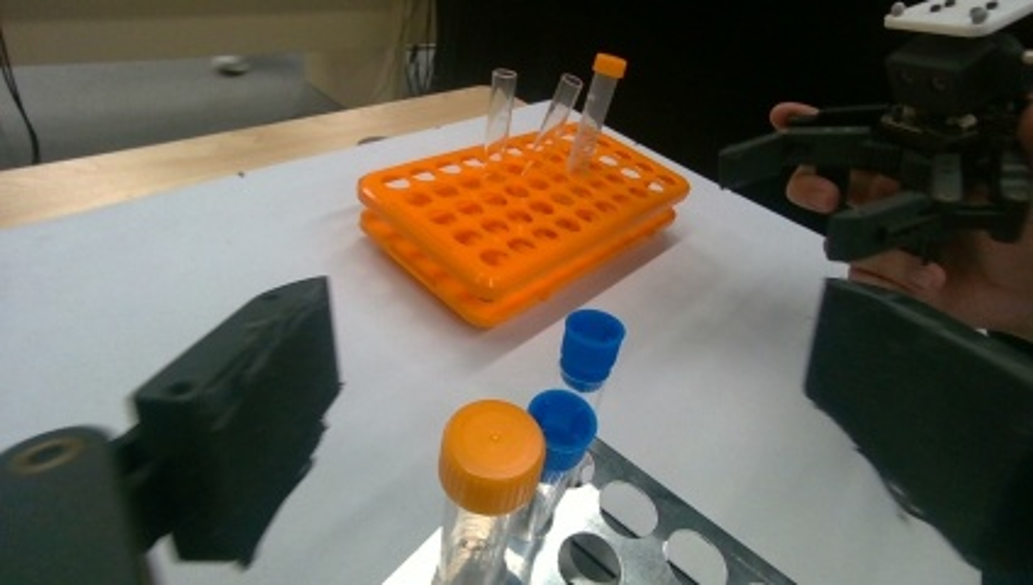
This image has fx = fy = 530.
Q: With the orange screw cap at <493, 442> as the fixed target, is the blue cap at <593, 335> moved down or up in the image?
A: down
Q: Is the blue cap at <593, 335> less wide than 3 centimeters?
A: yes
Q: In image coordinates, must the orange screw cap at <493, 442> move up or down to reach the orange rack at <495, 227>?
A: up
Q: If the robot picked up the blue cap at <593, 335> and set it down at the orange rack at <495, 227>, would the object move farther from the camera or closer to the camera?
A: farther
Q: If someone dragged the orange rack at <495, 227> to the orange screw cap at <493, 442>, would that drag bring the object closer to the camera or farther from it?
A: closer
Q: Does the orange screw cap at <493, 442> have a width below 3.8 centimeters?
A: yes
